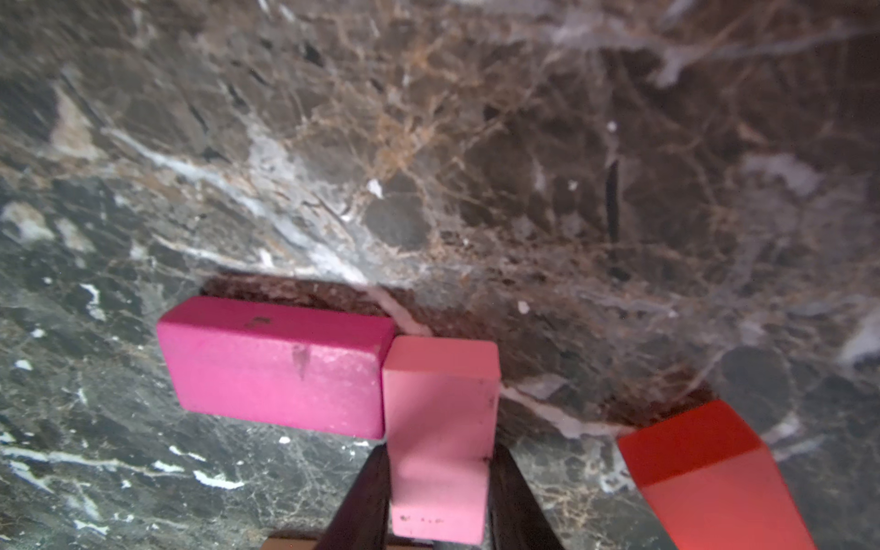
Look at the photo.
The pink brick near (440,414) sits 0.026 m from the gripper's fingertips.
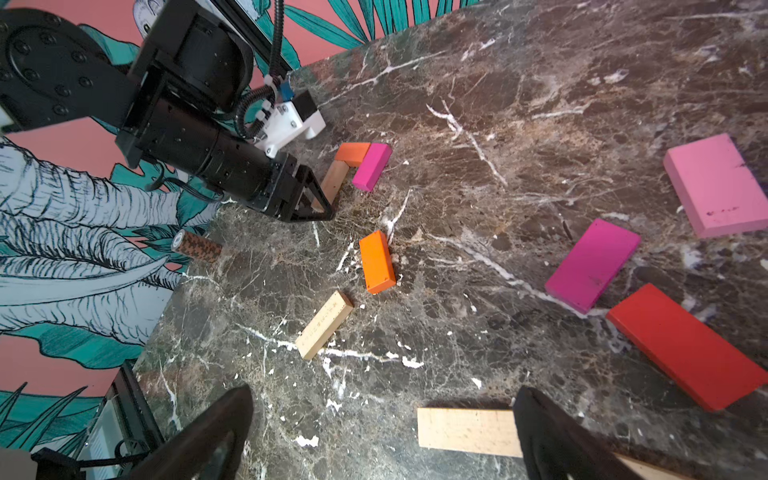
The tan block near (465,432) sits 0.135 m from the gripper's fingertips.
